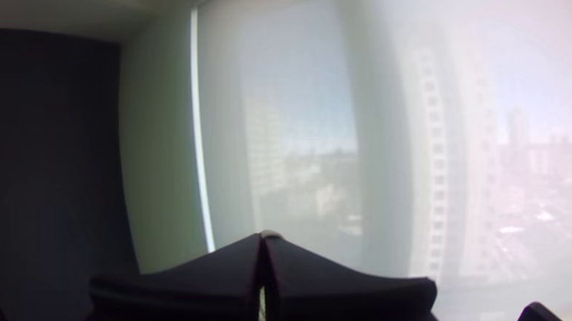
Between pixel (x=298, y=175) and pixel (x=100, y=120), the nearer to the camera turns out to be pixel (x=298, y=175).
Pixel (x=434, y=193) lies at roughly 50 centimeters from the camera.
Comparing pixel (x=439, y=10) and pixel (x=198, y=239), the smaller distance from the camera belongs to pixel (x=439, y=10).
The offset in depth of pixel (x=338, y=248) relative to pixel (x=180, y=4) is -21 centimeters.
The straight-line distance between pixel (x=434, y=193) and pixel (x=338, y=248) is 28 centimeters.
